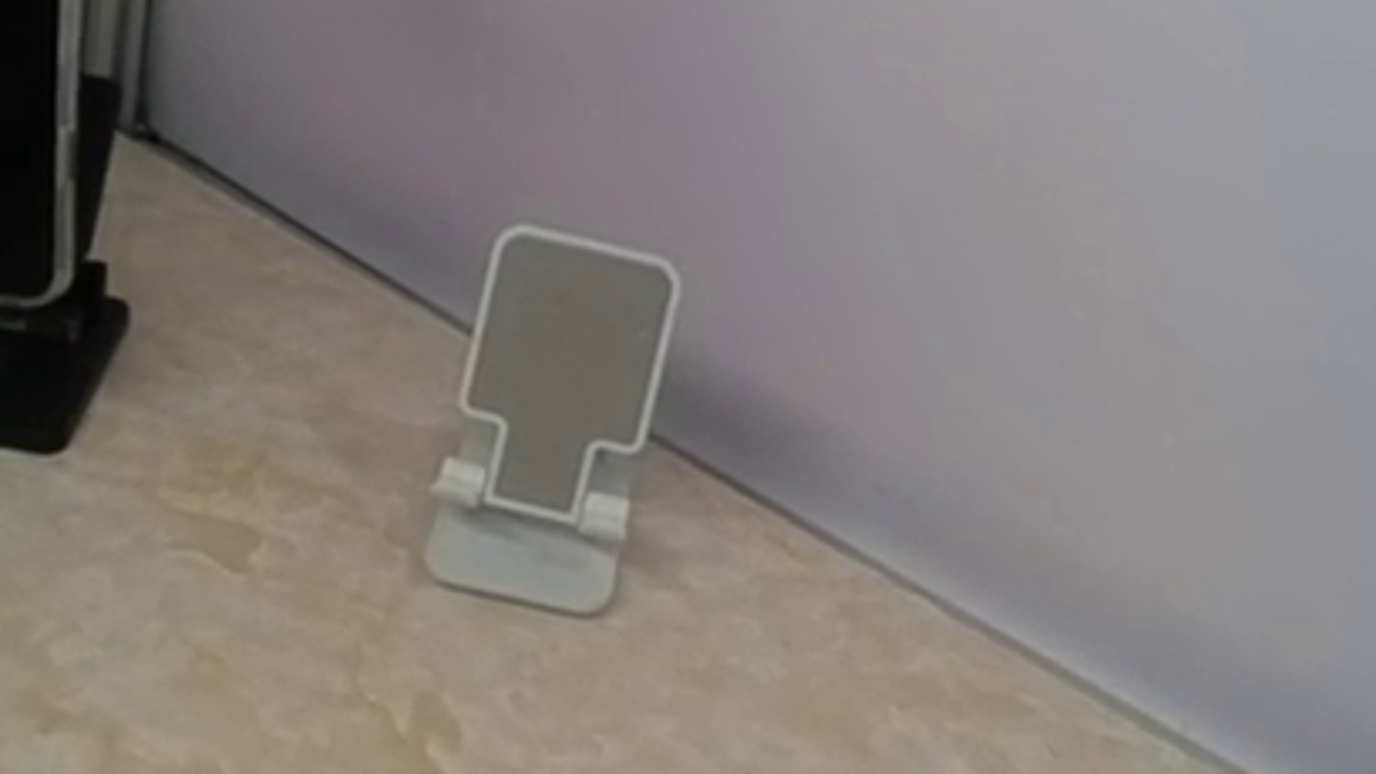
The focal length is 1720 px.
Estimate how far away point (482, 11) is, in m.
0.754
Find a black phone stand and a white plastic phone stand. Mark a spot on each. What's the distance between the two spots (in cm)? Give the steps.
Black phone stand: pixel (5, 378), depth: about 62.4 cm
White plastic phone stand: pixel (573, 328), depth: about 58.2 cm
Offset across the image: about 21.5 cm
Depth offset = 62.4 - 58.2 = 4.2 cm
Straight-line distance = sqrt(offset across the image^2 + depth offset^2) = sqrt(21.5^2 + 4.2^2) = 21.9 cm
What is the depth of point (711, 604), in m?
0.604
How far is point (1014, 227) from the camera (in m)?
0.617
